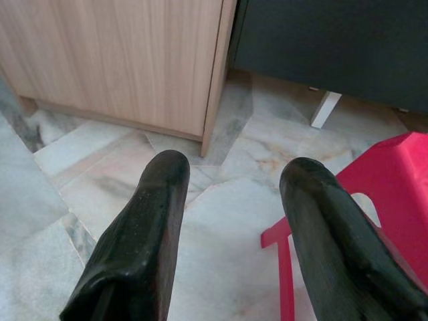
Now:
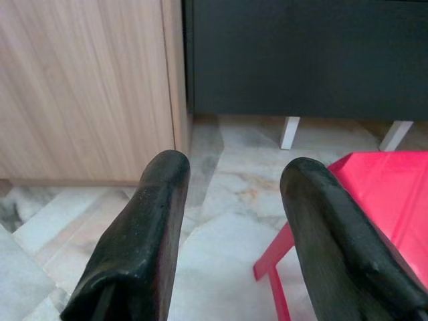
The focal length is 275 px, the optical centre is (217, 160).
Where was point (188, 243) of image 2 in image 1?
[201, 199]
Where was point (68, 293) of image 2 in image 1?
[79, 220]
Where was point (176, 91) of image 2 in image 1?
[225, 36]
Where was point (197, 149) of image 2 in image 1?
[226, 109]
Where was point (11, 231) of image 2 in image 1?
[32, 151]
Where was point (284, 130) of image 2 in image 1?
[319, 109]
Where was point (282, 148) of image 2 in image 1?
[312, 126]
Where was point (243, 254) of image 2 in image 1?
[254, 221]
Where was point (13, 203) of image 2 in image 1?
[37, 125]
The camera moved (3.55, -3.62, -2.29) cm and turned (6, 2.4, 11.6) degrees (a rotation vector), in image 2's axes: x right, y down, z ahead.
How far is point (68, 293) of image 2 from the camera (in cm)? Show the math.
In image 1: (79, 220)
Lens distortion: small
Without the rotation = (79, 220) rotated by (-6, -2.4, -11.6) degrees = (78, 282)
Parallax in y = 282 − 293 = -11 px
Pixels from centre = 282 − 160 = 122 px
Depth = (focal length × move down − pixels from centre × move ahead) / parallax = (275 × (-3.62) − 122 × (-2.29)) / (-11) = (-995.5 − (-279.38)) / (-11) = -716.12 / (-11) = 65.1 cm
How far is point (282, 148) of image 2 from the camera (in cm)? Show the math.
In image 1: (312, 126)
Lens distortion: small
Without the rotation = (312, 126) rotated by (-6, -2.4, -11.6) degrees = (293, 138)
Parallax in x = 293 − 282 = 11 px
Pixels from centre = 293 − 217 = 76 px
Depth = (focal length × move right − pixels from centre × move ahead) / parallax = (275 × 3.55 − 76 × (-2.29)) / 11 = (976.25 − (-174.04)) / 11 = 1150.29 / 11 = 104.6 cm
